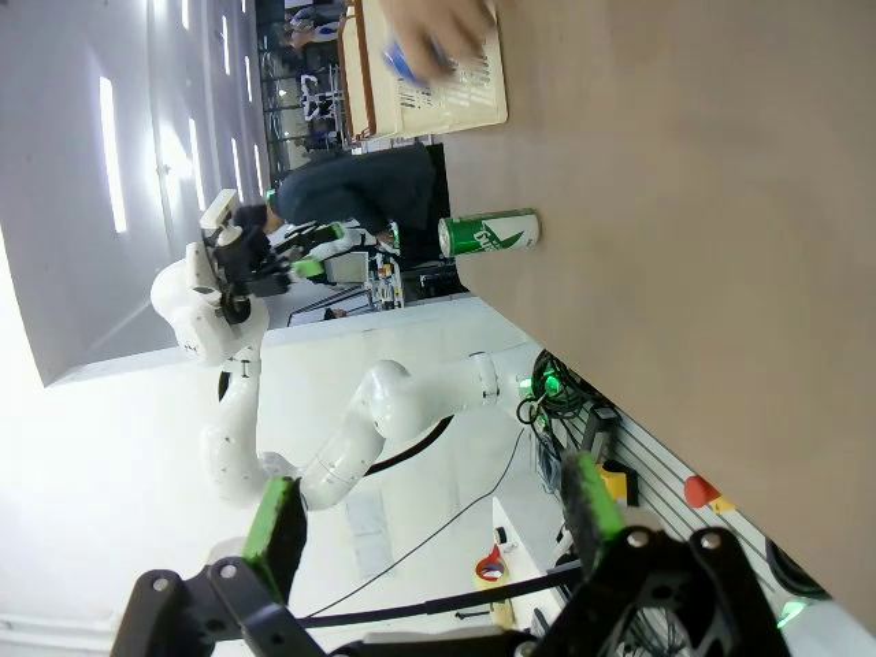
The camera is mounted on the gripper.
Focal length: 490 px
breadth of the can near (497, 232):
50 millimetres
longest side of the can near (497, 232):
137 millimetres
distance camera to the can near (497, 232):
641 millimetres
